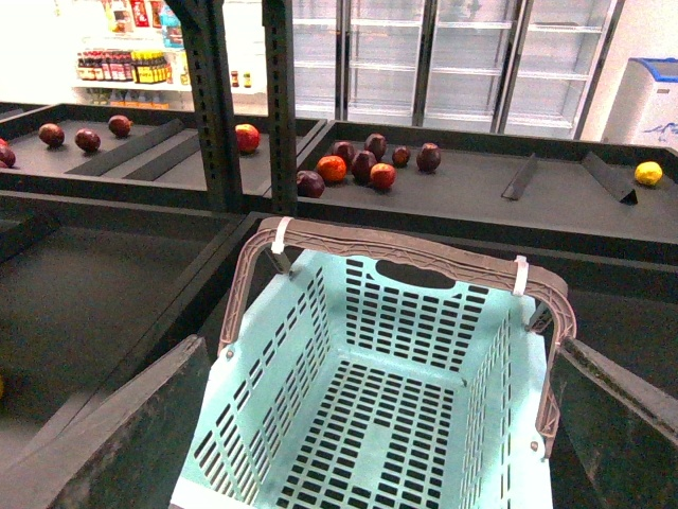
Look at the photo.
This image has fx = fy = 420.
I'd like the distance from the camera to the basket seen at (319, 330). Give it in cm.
59.0 centimetres

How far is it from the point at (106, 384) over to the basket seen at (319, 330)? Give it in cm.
27.7 centimetres

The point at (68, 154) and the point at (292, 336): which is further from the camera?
The point at (68, 154)

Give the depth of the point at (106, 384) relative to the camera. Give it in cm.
52.2 centimetres

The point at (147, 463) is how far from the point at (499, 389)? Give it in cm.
44.2 centimetres

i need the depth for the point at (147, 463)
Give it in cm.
7.6 centimetres

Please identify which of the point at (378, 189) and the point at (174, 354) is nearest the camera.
The point at (174, 354)

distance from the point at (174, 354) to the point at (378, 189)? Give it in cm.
117.4 centimetres

